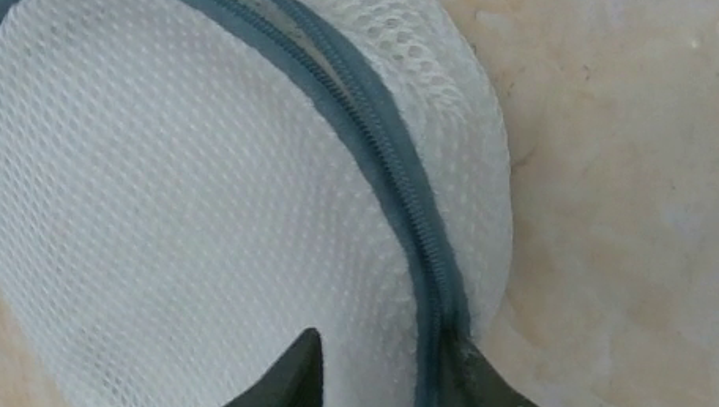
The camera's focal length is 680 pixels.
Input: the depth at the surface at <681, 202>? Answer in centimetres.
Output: That's 19 cm.
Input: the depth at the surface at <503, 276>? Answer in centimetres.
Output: It's 20 cm away.
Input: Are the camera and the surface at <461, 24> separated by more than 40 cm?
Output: No.
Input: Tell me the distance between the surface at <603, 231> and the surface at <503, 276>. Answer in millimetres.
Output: roughly 33 mm
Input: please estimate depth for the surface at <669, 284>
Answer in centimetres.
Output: About 19 cm.
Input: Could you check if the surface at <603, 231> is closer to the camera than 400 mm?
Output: Yes.
